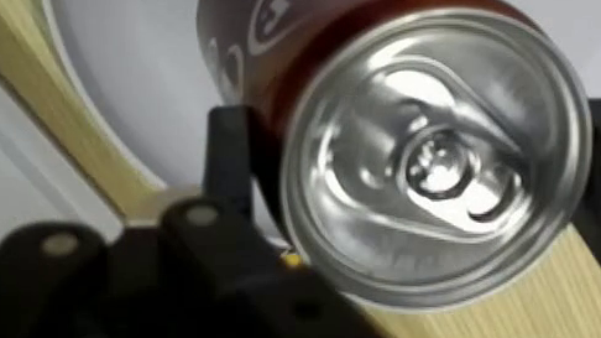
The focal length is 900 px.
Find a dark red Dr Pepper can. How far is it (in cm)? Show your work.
Position in the image: (409, 87)
Edge pixels: (280, 149), (540, 32)
Span in the image = √((540 - 280)² + (149 - 32)²) = 285 px
True span ≈ 4.7 cm
Distance from the camera = focal length · true span / span in the image = 900 · 4.7 / 285 = 14.8 cm
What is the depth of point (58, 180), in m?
0.32
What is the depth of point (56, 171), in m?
0.32
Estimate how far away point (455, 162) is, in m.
0.15
